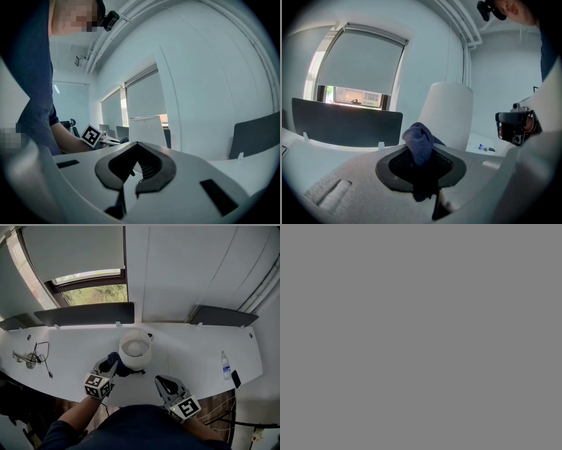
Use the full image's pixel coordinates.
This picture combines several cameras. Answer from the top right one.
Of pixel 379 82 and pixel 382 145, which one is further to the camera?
pixel 379 82

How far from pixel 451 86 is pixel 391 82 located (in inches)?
23.59

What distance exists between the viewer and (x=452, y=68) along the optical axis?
82.2 centimetres

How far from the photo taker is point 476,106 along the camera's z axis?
3.364 feet

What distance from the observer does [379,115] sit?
12.93 inches

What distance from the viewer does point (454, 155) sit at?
2.46 inches

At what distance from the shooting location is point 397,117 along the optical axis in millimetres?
393

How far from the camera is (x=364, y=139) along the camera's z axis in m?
0.284

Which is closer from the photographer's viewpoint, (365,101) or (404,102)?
(404,102)

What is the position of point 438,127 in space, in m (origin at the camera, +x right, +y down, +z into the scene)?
(0.029, 0.030, 0.119)

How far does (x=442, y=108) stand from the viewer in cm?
12.2

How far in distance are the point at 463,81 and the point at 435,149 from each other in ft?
4.417

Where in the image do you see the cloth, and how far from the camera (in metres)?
(419,140), 0.084 metres

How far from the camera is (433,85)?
0.145m

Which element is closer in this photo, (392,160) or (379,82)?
(392,160)

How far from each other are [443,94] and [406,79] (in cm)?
42.4

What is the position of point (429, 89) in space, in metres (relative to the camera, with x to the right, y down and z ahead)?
(0.067, -0.207, 0.618)

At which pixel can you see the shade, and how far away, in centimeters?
(449, 114), 11.8 centimeters

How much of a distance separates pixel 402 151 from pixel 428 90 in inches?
23.65
